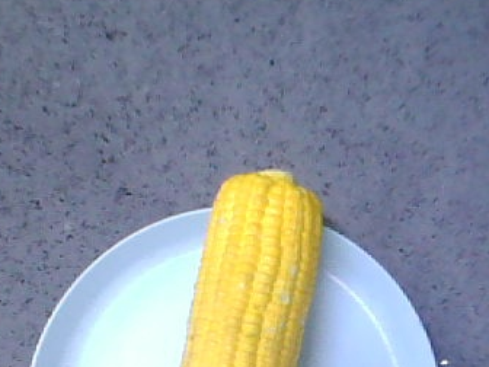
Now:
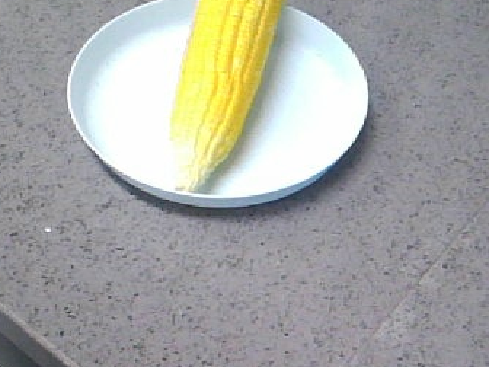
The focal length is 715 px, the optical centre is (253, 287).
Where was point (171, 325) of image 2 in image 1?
out of view
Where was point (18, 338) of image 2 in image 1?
out of view
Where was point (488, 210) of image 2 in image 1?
out of view
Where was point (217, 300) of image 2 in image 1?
out of view
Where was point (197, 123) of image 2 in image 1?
out of view
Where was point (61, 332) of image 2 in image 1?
out of view
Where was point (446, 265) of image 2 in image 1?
out of view
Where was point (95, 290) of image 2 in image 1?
out of view
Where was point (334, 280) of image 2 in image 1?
out of view
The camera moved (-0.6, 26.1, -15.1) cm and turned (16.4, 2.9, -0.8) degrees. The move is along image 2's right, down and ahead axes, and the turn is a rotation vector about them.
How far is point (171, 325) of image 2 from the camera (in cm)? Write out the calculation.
In image 1: out of view, so can't triangulate
Estimated depth ≈ 36.9 cm
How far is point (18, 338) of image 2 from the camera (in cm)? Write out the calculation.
In image 1: out of view, so can't triangulate
Estimated depth ≈ 38.1 cm
